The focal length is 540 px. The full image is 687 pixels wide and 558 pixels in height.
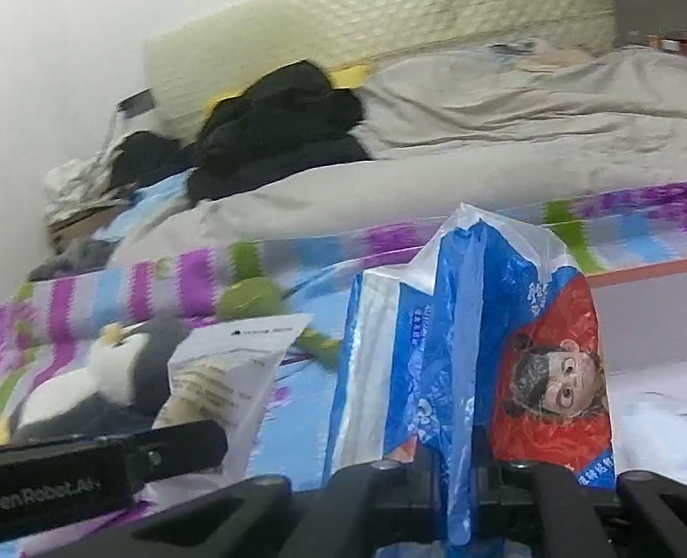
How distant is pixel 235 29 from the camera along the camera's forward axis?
1.86 meters

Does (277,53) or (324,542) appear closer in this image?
(324,542)

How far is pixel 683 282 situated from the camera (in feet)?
1.30

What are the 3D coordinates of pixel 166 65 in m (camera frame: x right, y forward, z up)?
(-0.743, 1.966, 0.853)

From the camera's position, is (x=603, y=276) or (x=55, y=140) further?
(x=55, y=140)

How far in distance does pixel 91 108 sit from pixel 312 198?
176.0cm

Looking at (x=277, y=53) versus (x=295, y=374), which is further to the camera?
(x=277, y=53)

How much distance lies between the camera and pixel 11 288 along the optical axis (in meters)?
1.62

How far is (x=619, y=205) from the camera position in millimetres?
666

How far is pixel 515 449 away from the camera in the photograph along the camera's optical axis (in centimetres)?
13.3

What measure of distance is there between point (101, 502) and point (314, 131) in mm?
1081

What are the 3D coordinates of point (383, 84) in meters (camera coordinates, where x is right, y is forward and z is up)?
(0.079, 1.183, 0.450)

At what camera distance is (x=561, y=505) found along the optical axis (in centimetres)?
8.0

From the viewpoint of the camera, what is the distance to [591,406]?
13.2 centimetres

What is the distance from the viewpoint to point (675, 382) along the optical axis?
1.362 feet

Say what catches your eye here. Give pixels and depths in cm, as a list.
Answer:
- pouch [228,371]: 21.1 cm

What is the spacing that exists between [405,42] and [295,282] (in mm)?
1380

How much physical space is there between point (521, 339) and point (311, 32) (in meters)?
1.96
